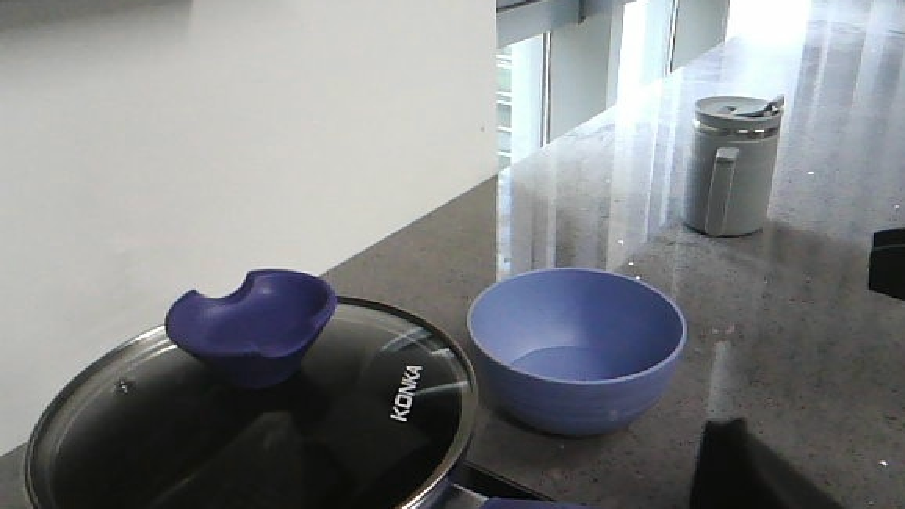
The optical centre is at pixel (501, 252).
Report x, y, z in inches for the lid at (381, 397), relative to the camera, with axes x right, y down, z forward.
(-1.9, 2.2, 11.9)
